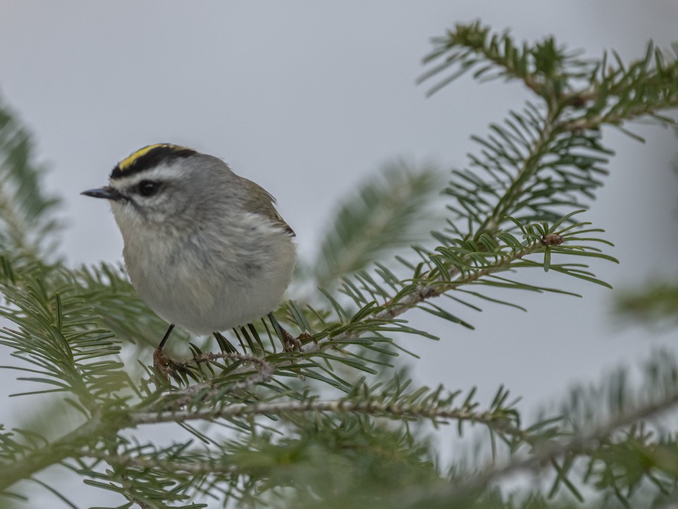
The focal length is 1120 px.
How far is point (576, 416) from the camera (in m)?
0.213
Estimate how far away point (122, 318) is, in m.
0.306
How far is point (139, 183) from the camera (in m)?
0.327
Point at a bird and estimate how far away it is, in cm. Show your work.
Location: (198, 240)
Endpoints: (129, 156), (284, 342)
Span in pixels = √((284 − 129)² + (342 − 156)²) = 242 px
Actual span ≈ 6.6 cm
Depth = focal length × actual span / span in pixels = 1120 × 6.6 / 242 = 30.5 cm
